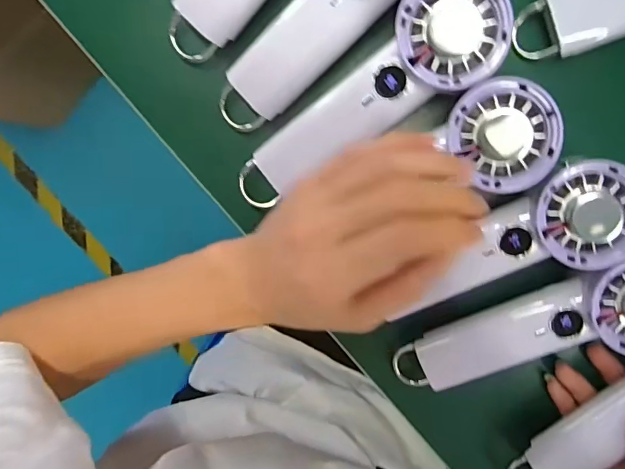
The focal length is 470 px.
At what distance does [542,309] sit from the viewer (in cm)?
29.0

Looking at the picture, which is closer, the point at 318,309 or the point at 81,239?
the point at 318,309

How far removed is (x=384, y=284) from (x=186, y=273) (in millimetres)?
128

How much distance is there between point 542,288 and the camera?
0.304 metres

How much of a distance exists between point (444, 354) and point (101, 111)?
86.1cm

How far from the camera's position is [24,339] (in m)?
0.306

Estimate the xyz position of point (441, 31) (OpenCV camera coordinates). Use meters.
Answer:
(0.074, -0.115, 0.259)

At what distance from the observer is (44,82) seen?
84.9cm

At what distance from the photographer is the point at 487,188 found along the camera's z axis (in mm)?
264

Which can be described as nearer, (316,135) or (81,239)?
(316,135)

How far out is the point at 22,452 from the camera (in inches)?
8.75

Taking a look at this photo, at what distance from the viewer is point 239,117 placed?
1.089ft

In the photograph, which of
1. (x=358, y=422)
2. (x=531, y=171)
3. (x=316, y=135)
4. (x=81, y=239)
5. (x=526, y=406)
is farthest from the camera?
(x=81, y=239)

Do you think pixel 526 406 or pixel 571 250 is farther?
pixel 526 406

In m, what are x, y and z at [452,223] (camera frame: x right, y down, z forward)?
(0.066, -0.005, 0.211)

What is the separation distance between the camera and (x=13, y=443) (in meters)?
0.226

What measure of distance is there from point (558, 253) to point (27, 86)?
34.72 inches

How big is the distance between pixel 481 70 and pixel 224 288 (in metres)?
0.191

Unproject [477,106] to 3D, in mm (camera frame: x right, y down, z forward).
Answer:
(96, -74, 260)

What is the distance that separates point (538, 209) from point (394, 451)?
0.296m

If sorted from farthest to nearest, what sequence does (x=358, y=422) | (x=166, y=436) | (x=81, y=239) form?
1. (x=81, y=239)
2. (x=358, y=422)
3. (x=166, y=436)

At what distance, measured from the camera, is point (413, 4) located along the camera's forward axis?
0.258 metres

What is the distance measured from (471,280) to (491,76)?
126mm
